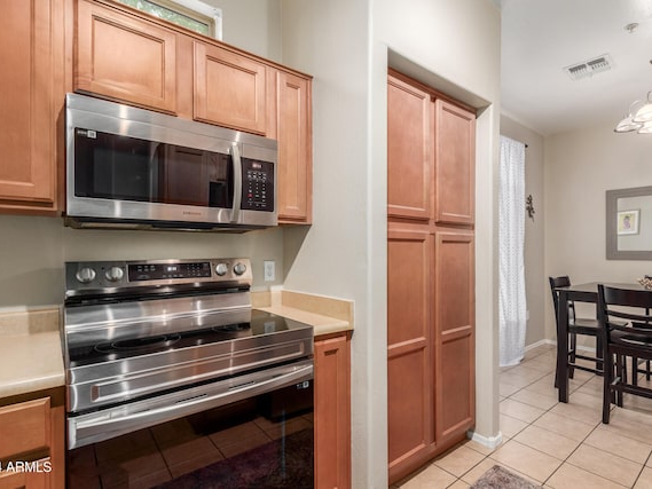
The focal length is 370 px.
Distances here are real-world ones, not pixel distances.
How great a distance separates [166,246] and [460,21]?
2.04m

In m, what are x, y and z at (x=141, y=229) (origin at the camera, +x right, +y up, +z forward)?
(-0.85, 0.07, 1.74)

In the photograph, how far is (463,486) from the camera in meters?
1.93

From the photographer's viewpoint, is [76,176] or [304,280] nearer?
[76,176]

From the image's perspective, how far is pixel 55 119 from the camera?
1358mm

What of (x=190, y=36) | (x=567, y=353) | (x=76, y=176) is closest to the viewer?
(x=76, y=176)

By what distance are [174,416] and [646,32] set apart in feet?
12.0

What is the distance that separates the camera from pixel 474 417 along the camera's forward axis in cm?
235

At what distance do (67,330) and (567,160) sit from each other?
5.33 m

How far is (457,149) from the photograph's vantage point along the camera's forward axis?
224 cm

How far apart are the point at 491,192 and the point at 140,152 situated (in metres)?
1.95

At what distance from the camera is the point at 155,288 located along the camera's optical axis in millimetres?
1671

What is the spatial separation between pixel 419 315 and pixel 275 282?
0.85m

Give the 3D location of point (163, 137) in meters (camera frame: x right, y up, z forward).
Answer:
(-0.64, 0.42, 1.49)

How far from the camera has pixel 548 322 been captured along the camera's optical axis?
15.5 ft

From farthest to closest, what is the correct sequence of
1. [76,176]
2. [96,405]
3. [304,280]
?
[304,280] > [76,176] > [96,405]

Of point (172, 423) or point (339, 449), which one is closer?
point (172, 423)

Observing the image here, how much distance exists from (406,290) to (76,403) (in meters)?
1.44

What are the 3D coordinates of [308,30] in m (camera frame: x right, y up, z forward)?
(-0.09, 1.16, 2.02)

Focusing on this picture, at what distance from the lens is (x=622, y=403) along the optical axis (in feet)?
9.51

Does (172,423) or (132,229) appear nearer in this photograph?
(172,423)

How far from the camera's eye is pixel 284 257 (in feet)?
7.32

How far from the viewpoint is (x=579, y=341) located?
4.56 meters
